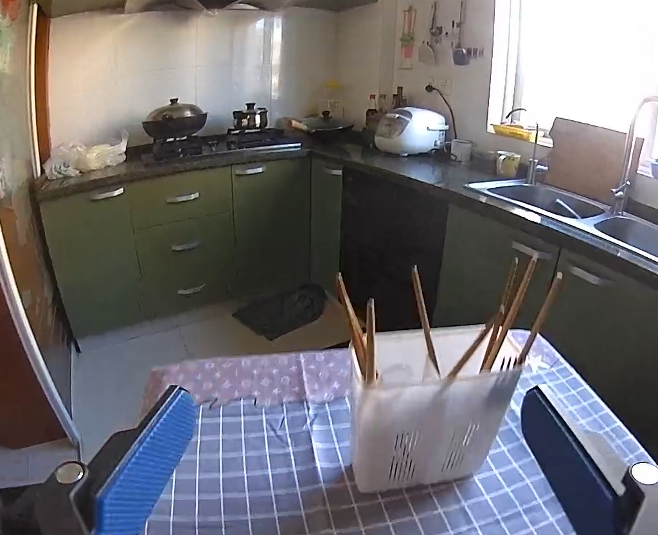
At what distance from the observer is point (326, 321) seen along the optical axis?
192.1 cm

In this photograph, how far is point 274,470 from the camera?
373mm

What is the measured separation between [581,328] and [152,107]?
2114 mm

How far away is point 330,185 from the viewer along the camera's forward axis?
1.758m

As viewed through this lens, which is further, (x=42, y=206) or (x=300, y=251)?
(x=300, y=251)

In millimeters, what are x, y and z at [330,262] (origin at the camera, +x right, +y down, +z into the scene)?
(8, -24, 1924)

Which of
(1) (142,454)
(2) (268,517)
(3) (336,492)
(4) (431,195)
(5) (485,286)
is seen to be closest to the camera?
(1) (142,454)

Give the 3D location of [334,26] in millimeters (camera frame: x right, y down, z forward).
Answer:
(9, -1519, 2168)

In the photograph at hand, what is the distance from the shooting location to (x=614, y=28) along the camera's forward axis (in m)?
1.002

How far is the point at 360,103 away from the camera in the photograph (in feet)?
7.009

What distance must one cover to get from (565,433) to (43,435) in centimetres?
159.8

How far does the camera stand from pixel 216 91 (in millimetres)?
1981

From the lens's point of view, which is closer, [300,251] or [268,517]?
[268,517]

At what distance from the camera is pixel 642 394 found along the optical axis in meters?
0.684

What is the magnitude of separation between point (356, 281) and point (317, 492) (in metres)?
1.429

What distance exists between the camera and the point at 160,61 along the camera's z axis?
176.0cm

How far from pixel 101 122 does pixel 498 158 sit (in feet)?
6.212

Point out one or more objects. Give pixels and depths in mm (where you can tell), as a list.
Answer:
- rice cooker [410, 130]: 1606 mm
- fork [509, 364]
- white slotted utensil holder [428, 426]: 302 mm
- double sink [599, 220]: 937 mm
- pink patterned cloth strip [258, 374]: 514 mm
